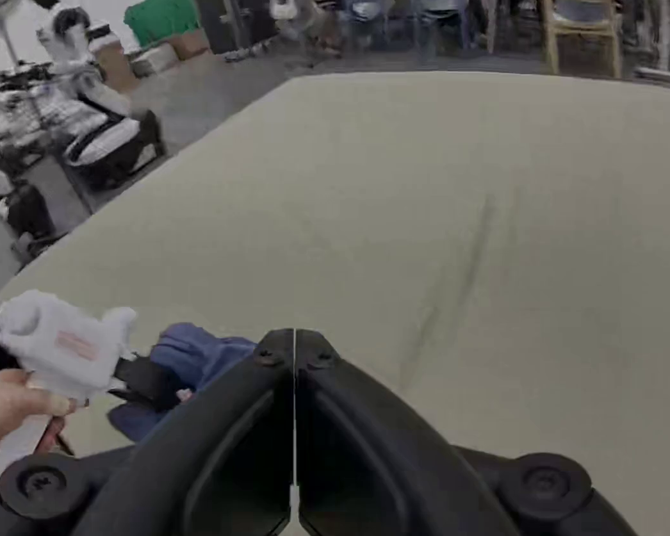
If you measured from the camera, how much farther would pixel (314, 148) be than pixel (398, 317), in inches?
16

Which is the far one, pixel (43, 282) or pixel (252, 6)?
pixel (252, 6)

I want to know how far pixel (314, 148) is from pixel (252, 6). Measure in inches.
196

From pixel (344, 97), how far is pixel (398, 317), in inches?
36

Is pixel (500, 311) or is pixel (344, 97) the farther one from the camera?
pixel (344, 97)

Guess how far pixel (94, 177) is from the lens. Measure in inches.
80

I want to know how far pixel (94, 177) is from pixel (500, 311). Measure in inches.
98

